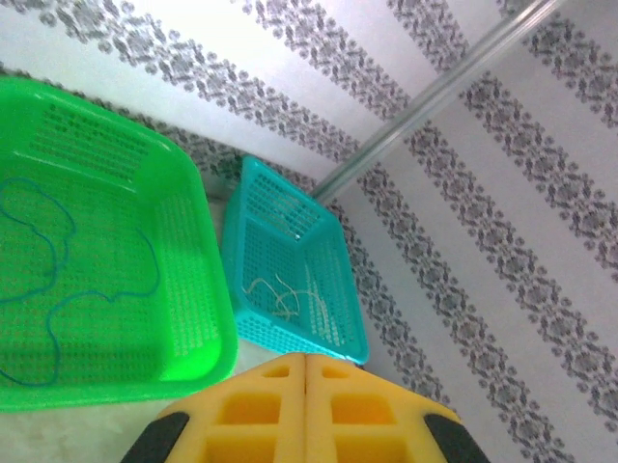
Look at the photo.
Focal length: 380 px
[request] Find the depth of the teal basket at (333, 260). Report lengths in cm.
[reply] 74.8
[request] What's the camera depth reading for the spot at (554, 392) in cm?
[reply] 60.5
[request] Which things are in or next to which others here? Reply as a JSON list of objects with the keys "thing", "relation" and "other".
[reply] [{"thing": "blue-green strands", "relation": "in", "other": "green basket"}, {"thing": "pale strands", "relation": "in", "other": "teal basket"}, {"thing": "teal basket", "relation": "next to", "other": "green basket"}]
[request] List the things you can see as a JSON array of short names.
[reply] ["green basket", "teal basket", "blue-green strands", "pale strands", "yellow gripper", "pale pole or pipe", "patterned wall"]
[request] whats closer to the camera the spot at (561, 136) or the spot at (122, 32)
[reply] spot at (122, 32)
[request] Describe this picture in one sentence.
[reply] A yellow gripper reaches toward a green basket and a teal basket, both holding string-like strands, in front of a wall with patterned stripes.
